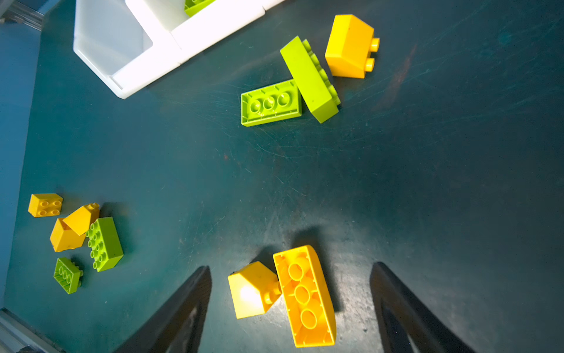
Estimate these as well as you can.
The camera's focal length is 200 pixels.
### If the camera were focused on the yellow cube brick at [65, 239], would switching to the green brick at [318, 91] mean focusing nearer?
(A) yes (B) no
A

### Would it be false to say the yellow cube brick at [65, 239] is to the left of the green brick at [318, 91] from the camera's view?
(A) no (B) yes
A

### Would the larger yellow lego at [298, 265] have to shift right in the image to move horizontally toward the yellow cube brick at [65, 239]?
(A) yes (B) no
B

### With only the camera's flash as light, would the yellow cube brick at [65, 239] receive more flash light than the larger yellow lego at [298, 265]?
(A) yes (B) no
B

